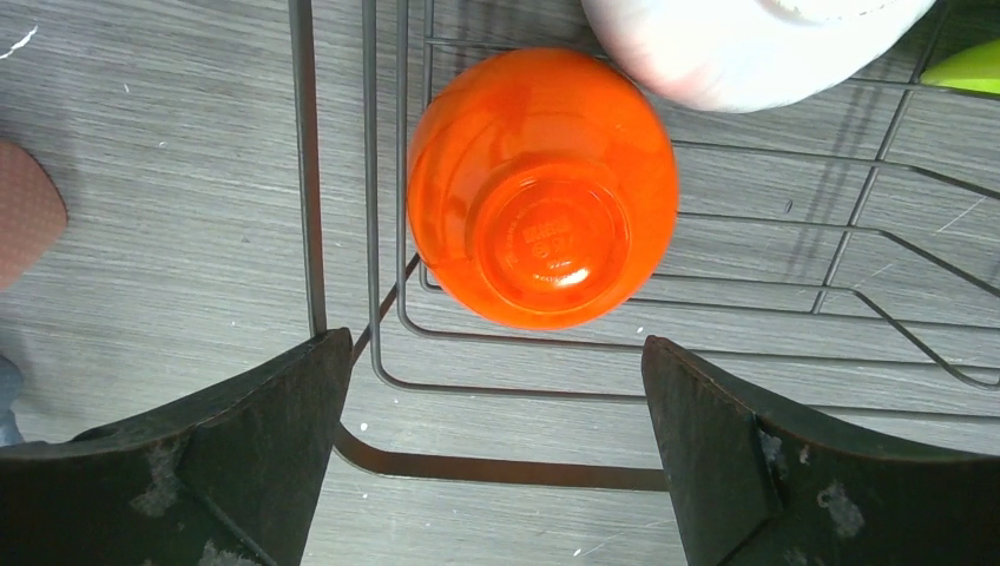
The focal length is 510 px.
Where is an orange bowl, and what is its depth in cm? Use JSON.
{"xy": [543, 193], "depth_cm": 15.9}
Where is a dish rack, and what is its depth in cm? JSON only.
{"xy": [869, 317], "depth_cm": 27.6}
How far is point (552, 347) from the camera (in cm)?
28.2
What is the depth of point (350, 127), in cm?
22.6
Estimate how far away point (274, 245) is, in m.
0.252
